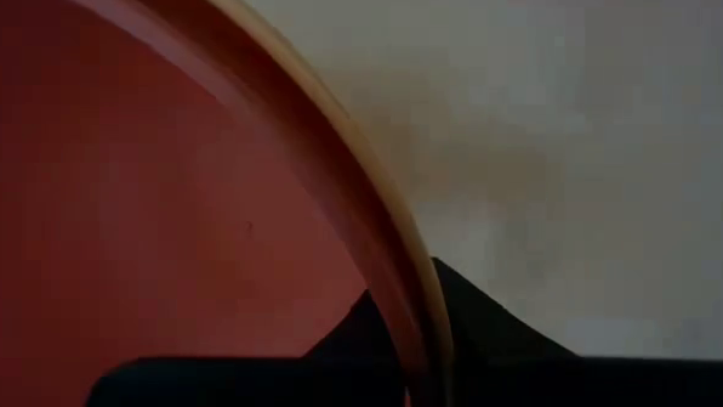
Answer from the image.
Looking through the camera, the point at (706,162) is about 6.3in away.
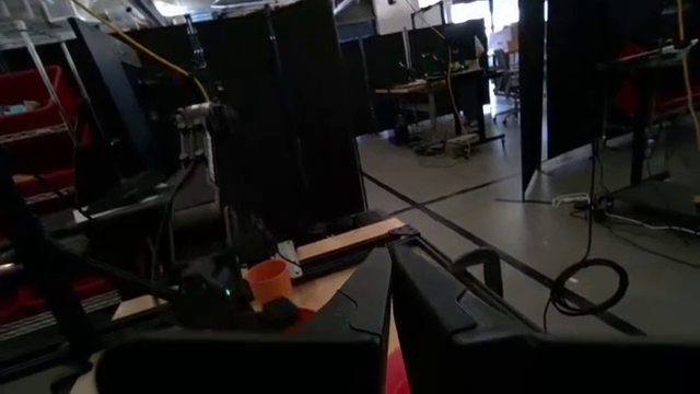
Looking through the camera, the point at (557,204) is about 112.2in away.
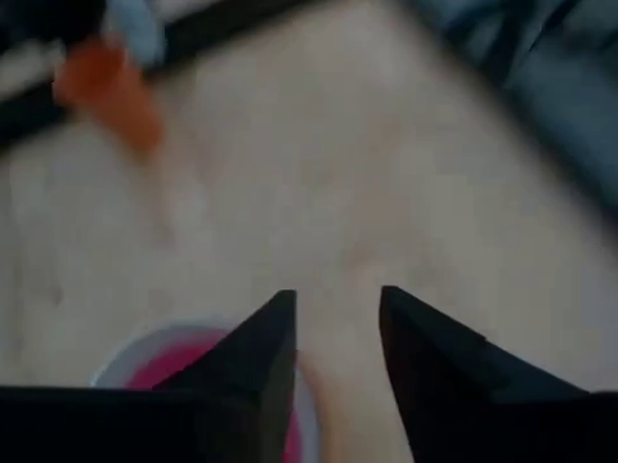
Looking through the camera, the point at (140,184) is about 18.0in away.
